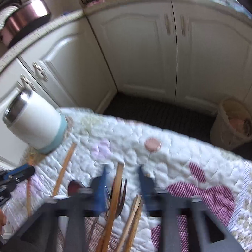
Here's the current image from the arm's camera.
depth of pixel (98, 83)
About 73.6 centimeters
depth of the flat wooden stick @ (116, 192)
About 13.4 centimeters
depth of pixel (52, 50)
About 37.8 centimeters
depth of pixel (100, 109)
About 82.9 centimeters
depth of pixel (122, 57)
About 66.2 centimeters
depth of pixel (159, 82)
About 72.2 centimeters
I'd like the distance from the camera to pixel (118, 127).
About 20.6 centimeters
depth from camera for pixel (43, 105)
About 18.3 centimeters
